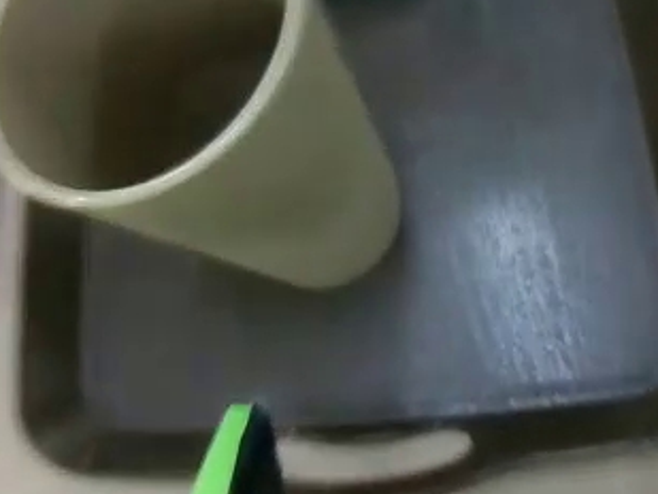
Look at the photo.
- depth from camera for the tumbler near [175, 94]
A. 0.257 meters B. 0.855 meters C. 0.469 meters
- A. 0.257 meters
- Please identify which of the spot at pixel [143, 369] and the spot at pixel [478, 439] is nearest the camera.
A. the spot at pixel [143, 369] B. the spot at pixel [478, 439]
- B. the spot at pixel [478, 439]
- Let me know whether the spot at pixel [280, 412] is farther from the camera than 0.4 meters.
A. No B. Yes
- A. No
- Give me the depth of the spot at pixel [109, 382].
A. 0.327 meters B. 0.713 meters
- A. 0.327 meters
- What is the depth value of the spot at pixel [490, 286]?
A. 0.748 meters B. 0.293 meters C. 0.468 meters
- B. 0.293 meters
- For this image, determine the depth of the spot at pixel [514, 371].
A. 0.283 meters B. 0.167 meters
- A. 0.283 meters
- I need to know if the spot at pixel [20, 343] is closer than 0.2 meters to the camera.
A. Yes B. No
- B. No
